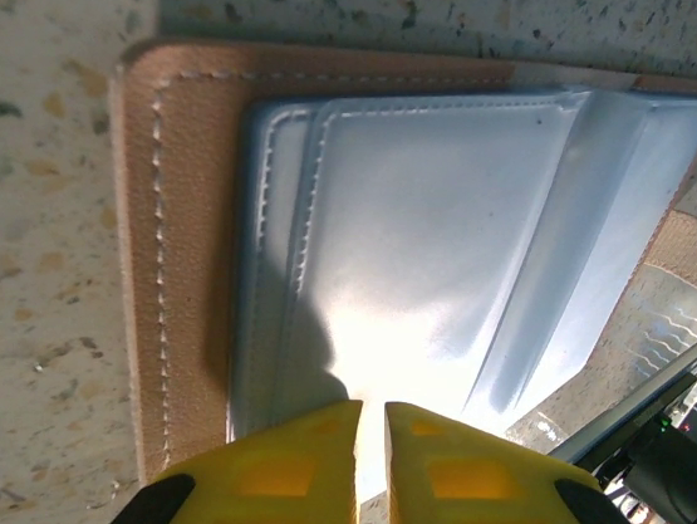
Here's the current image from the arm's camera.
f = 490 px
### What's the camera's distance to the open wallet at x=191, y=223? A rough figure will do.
Somewhere near 6 centimeters.

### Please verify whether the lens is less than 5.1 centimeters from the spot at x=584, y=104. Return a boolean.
False

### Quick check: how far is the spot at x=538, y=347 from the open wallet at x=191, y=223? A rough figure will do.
Roughly 10 centimeters.

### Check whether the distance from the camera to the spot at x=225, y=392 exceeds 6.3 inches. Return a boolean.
False

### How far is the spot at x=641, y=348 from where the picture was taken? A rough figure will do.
26 centimeters, roughly.

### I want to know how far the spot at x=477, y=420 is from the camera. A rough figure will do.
The spot at x=477, y=420 sits about 14 centimeters away.

